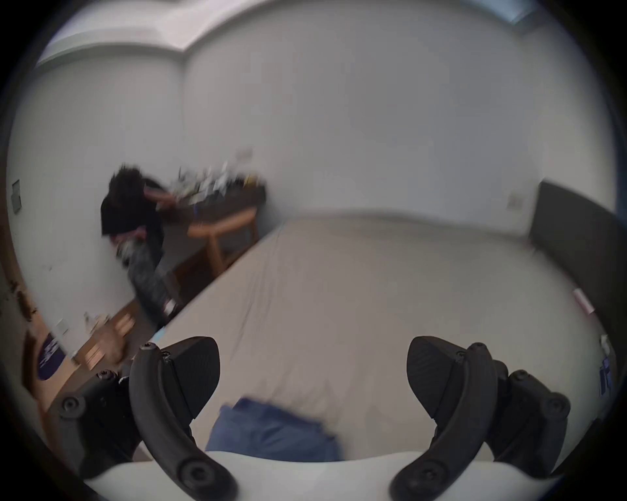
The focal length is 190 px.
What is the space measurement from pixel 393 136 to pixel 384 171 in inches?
9.63

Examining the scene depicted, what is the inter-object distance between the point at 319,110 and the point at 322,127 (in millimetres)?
130

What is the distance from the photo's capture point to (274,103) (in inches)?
41.67

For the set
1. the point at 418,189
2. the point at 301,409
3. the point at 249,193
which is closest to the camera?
the point at 301,409

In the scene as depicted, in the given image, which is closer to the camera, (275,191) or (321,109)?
(321,109)

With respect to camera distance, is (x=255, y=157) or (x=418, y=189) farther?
(x=255, y=157)

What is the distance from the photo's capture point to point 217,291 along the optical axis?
63.2cm

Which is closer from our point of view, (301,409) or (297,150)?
(301,409)

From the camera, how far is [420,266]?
28.03 inches

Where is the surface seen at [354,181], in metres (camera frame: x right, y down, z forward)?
(0.275, -0.477, 1.185)

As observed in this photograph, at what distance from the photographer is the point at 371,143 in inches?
40.65

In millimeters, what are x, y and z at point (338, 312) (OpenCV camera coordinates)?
(74, 183, 531)

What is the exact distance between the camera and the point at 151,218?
94.5 cm

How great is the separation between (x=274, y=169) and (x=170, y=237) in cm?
121.2

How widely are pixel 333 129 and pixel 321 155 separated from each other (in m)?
0.20

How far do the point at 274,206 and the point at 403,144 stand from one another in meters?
1.07

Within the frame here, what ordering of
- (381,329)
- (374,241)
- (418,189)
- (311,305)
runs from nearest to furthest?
(381,329) → (311,305) → (374,241) → (418,189)

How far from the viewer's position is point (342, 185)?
1223 millimetres

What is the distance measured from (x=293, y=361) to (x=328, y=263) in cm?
45.9

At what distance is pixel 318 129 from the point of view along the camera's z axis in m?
1.09

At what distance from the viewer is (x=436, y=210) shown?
108.3cm

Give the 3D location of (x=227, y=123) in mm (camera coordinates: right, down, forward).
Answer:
(-732, -1086, 1220)

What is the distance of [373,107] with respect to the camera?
0.91 meters
